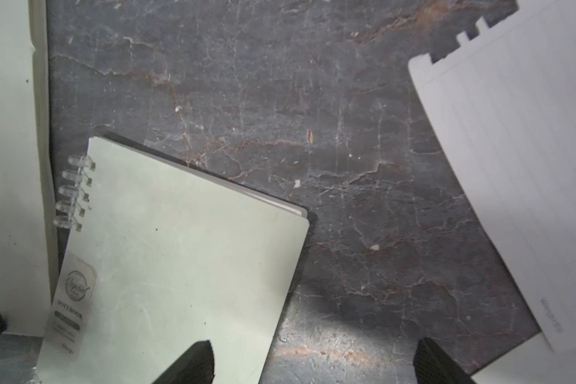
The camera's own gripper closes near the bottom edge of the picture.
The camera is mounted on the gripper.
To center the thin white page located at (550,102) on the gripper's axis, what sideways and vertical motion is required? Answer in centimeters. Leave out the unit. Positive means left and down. (-10.7, -8.1)
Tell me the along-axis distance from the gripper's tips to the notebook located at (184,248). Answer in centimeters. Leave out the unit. 6.7
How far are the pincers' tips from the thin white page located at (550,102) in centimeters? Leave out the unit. 14.8
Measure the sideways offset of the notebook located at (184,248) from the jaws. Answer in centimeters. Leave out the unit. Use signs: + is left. 7.9
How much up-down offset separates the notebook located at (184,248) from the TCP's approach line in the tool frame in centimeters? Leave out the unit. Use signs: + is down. -0.4
